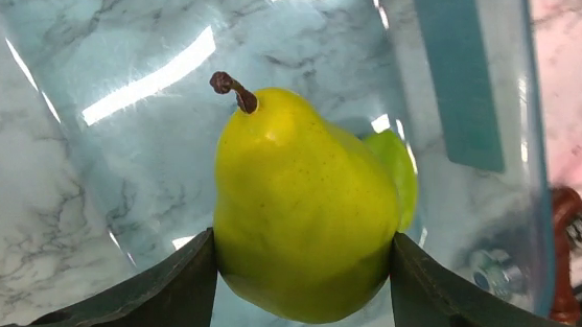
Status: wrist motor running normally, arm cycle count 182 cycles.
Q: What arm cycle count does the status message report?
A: The arm cycle count is 182 cycles.
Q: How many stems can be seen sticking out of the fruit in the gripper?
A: Just one.
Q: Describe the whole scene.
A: A dark gripper holds a yellow-green pear with a brown stem in front of the camera. Behind it is a clear, bluish container with something bright green inside, resting on a white and grey marbled surface. A reddish-brown object is partly in view at the right edge.
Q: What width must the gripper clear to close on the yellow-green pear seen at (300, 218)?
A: Probably around 5.9 cm.
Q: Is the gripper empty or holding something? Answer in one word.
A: Holding
